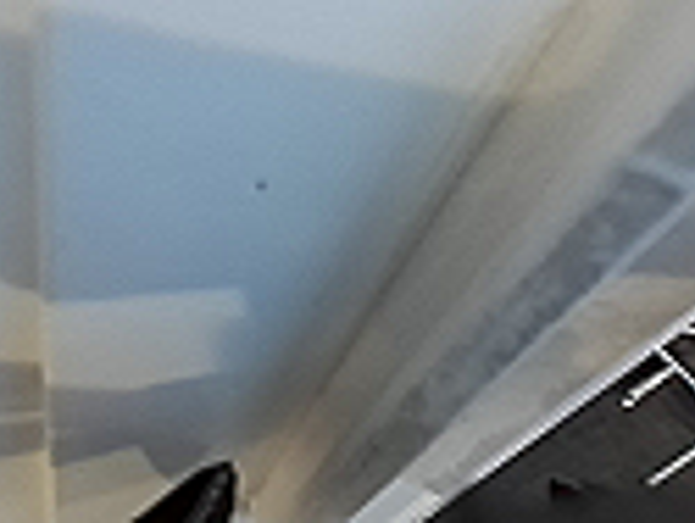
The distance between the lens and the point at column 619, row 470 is 4.9 ft.
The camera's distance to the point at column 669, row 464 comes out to 5.2 ft.
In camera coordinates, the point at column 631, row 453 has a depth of 5.2 ft.
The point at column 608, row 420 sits 5.4 ft from the camera.
